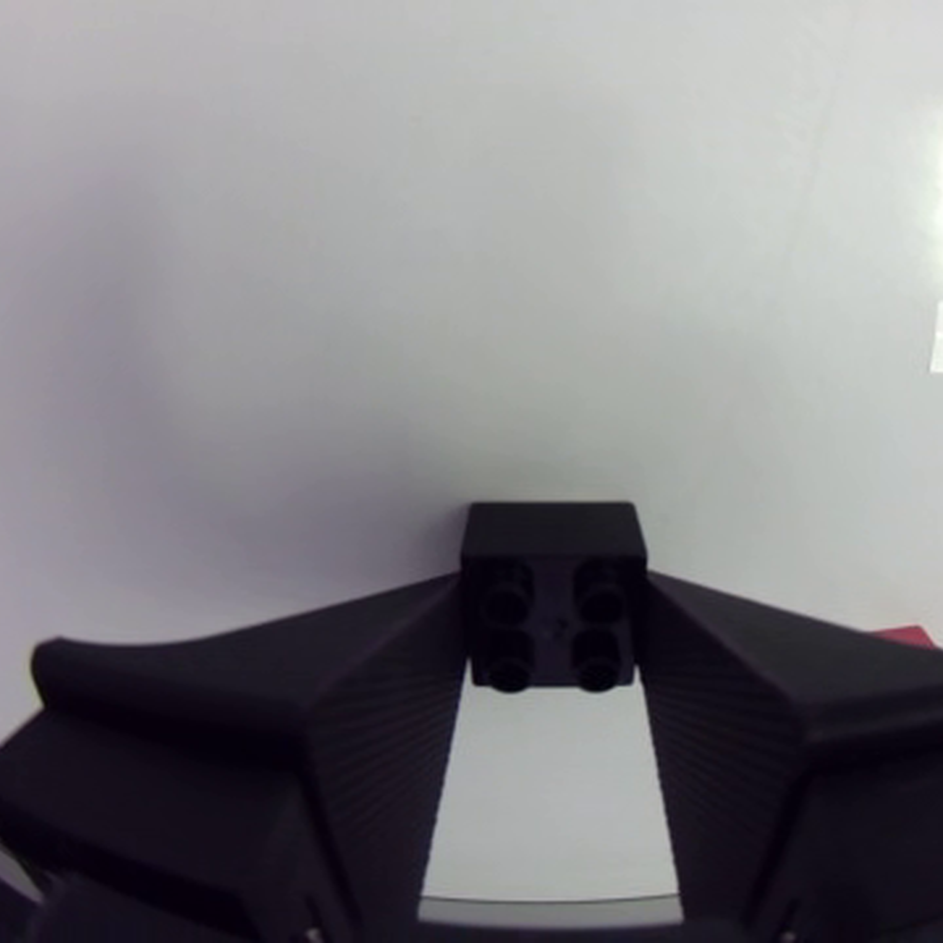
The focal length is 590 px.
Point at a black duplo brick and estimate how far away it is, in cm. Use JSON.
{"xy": [556, 556], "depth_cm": 9.7}
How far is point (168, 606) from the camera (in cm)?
12.5
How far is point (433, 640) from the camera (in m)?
0.08
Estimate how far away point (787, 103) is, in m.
0.09
